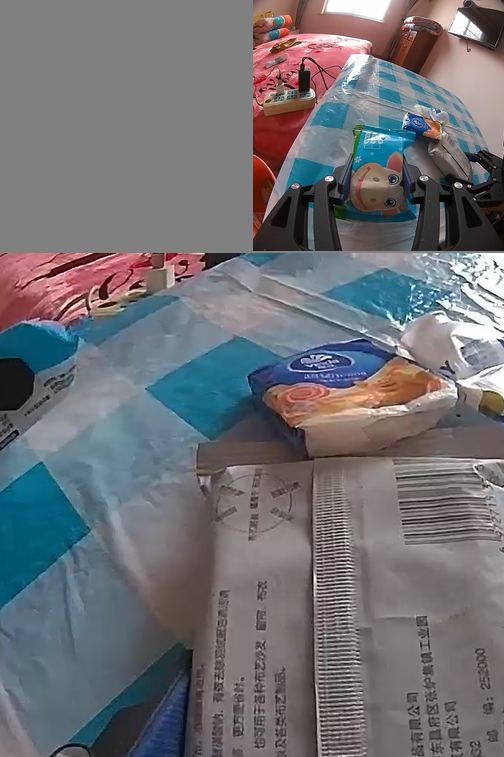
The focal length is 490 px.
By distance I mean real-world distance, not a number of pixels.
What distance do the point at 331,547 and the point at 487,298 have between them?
20.2cm

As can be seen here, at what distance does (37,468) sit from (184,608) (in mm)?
103

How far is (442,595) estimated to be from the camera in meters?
0.100

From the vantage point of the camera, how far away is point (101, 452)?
193mm

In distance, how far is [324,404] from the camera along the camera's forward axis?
0.148 metres

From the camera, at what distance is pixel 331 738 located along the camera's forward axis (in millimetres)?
86

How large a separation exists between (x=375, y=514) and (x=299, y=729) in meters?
0.056

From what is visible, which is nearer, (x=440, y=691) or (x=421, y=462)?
(x=440, y=691)

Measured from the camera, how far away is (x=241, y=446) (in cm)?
14.9

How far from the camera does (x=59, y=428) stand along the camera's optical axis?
21.1 centimetres

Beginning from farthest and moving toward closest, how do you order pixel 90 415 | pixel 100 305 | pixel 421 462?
pixel 100 305 → pixel 90 415 → pixel 421 462

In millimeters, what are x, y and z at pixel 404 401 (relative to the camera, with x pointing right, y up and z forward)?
(45, 32, 140)

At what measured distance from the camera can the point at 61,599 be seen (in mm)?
150

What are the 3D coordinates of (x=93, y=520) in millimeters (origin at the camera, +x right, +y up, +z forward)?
(-58, -5, 170)

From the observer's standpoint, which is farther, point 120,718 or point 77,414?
point 77,414

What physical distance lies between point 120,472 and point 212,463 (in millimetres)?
54

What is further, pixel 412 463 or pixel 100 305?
pixel 100 305

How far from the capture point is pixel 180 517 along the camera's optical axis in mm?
162

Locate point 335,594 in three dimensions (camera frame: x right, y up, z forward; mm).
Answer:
(18, -20, 106)

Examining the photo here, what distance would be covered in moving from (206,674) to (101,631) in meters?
0.053

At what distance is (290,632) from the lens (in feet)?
0.338

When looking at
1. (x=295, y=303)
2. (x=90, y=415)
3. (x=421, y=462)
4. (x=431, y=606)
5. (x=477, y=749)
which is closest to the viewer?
(x=477, y=749)

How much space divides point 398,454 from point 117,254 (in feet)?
2.799
